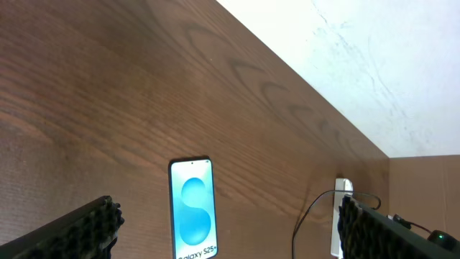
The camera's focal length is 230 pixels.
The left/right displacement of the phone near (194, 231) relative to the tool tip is 57 mm left.
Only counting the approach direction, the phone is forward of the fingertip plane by 180 mm.
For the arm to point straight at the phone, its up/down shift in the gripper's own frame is 223 mm down.
